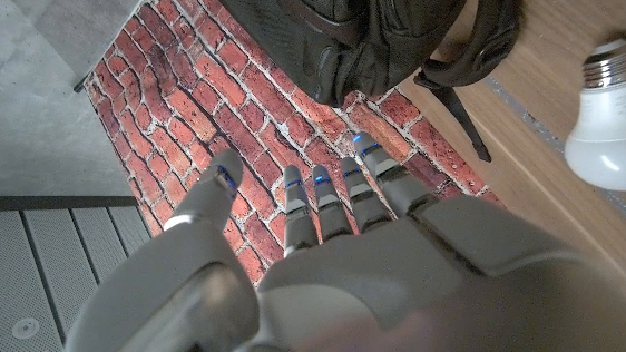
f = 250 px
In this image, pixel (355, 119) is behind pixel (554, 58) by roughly 405 millimetres.
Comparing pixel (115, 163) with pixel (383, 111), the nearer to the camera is pixel (383, 111).
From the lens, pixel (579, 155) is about 203 millimetres away.
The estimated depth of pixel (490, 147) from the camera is 423 millimetres.
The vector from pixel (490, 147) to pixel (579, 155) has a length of 238 millimetres.
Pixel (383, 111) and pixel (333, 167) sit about 175 millimetres from each other.
